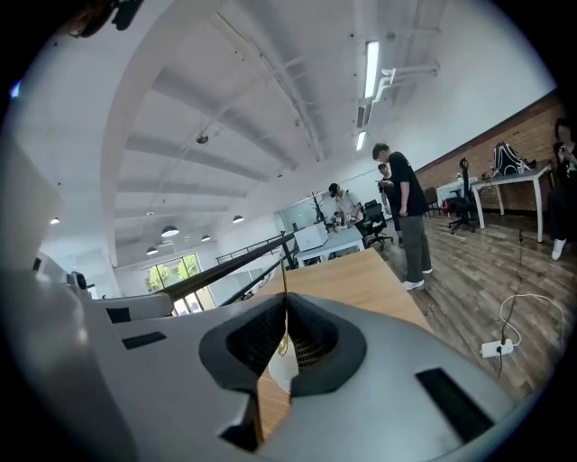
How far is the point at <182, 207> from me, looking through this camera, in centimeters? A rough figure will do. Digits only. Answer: 476
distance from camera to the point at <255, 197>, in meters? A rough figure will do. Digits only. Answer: 6.52
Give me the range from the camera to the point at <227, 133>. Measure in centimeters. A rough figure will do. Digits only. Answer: 272
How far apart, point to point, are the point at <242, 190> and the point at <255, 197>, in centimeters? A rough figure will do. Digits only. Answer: 69
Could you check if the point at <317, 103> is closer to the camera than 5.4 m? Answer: Yes
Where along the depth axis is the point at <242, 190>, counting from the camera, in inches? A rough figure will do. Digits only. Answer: 250
